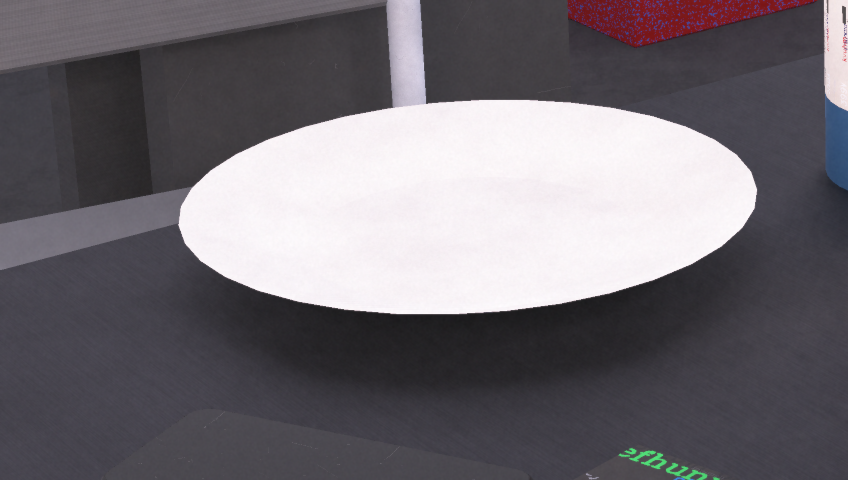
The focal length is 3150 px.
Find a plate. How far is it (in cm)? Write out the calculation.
Position in the image: (467, 207)
Edges: (179, 224), (756, 189)
Size in pixels = √((756 − 179)² + (224 − 189)²) = 578 px
True size ≈ 26.2 cm
Depth = focal length × true size / size in pixels = 3150 × 26.2 / 578 = 142.8 cm
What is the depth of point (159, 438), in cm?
125.5
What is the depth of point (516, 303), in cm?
135.6
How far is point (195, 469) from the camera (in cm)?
122.7
